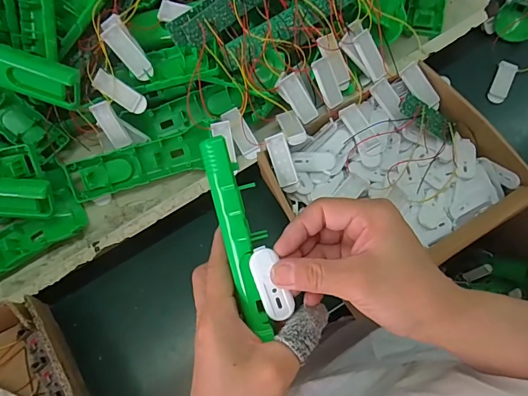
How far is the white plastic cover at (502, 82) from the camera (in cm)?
49.3
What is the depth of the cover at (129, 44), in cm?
40.4
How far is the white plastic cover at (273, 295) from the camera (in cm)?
25.9
